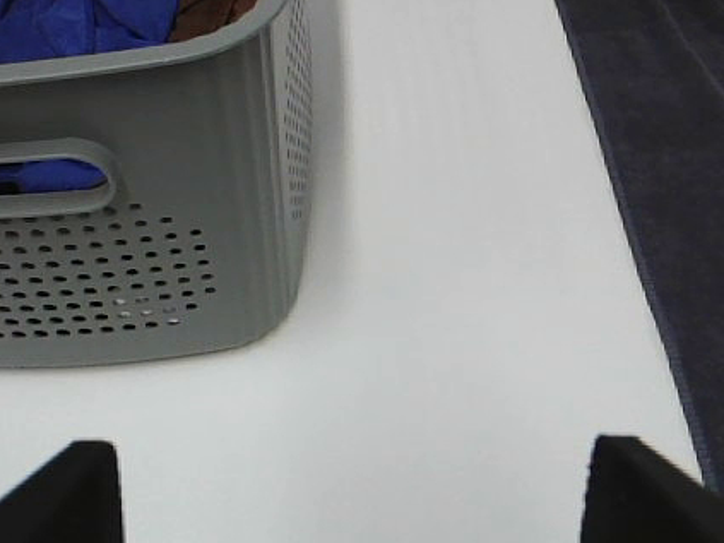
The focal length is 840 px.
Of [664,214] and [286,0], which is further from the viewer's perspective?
[664,214]

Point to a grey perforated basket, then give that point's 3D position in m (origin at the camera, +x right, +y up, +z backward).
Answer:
(81, 226), at (-0.114, 0.018, -0.341)

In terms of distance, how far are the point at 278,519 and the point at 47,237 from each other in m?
0.158

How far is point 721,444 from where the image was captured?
15.66 inches

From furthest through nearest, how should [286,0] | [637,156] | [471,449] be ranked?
[637,156], [471,449], [286,0]

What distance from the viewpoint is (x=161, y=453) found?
0.399 m

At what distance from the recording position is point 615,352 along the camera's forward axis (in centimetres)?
43.2

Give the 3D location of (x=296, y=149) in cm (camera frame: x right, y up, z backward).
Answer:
(-3.3, 6.2, -42.8)

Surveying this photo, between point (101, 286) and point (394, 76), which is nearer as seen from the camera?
point (101, 286)

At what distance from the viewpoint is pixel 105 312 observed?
1.277 feet

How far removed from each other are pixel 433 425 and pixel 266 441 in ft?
0.265

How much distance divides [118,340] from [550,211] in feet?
0.831

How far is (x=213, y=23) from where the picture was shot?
0.534 m

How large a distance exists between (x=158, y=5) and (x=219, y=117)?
255 mm

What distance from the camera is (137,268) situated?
367mm

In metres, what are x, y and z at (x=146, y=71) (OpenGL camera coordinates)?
(-0.073, 0.068, -0.286)

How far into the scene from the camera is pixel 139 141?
1.017 feet

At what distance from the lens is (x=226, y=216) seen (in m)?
0.353
